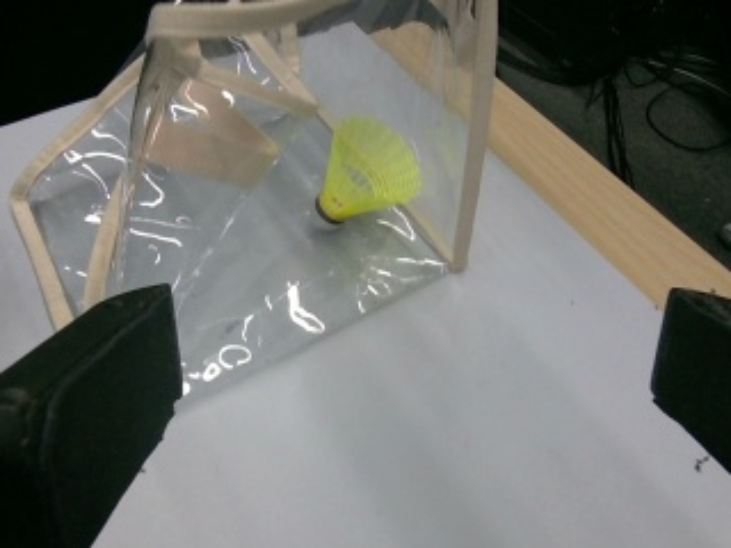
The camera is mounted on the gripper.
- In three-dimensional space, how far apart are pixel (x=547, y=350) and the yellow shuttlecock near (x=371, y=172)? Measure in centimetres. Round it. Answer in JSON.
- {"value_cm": 16}
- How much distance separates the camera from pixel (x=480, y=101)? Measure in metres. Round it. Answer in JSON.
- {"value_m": 0.24}
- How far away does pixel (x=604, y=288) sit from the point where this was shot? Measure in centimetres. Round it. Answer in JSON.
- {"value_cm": 35}
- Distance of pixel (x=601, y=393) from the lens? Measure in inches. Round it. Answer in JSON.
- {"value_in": 12}
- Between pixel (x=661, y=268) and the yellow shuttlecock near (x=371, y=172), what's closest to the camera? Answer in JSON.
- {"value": "yellow shuttlecock near (x=371, y=172)"}
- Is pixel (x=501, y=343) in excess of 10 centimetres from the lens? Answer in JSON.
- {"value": true}
